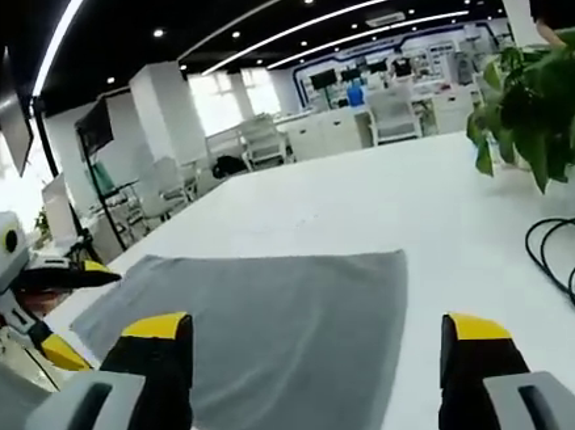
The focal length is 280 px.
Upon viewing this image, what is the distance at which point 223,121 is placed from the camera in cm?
568.6

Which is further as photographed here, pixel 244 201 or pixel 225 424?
pixel 244 201

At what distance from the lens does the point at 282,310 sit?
39.6 cm

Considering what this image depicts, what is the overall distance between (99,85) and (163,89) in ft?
4.436

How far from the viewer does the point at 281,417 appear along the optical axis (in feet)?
0.761

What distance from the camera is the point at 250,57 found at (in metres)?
5.571

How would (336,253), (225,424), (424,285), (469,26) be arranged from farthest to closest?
(469,26)
(336,253)
(424,285)
(225,424)

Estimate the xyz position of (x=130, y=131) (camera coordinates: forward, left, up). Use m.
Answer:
(4.603, 3.079, 1.544)

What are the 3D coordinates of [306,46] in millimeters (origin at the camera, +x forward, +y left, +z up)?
(5643, -392, 3941)

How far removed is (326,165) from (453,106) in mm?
1985

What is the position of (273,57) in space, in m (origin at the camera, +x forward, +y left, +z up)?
(5.755, 0.377, 3.686)

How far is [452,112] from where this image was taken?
2.186 m

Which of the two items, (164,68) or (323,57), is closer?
(164,68)

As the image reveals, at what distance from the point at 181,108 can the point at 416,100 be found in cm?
395.8

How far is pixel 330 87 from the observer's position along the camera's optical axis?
565.9 centimetres

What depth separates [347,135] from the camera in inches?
109.32

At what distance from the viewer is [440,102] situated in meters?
2.219

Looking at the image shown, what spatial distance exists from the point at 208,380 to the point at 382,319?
0.776 ft

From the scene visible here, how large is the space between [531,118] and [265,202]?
2.451 ft

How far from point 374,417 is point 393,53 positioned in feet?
21.888

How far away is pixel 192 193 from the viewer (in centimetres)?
391.9

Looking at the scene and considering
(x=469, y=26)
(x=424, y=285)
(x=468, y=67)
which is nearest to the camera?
(x=424, y=285)
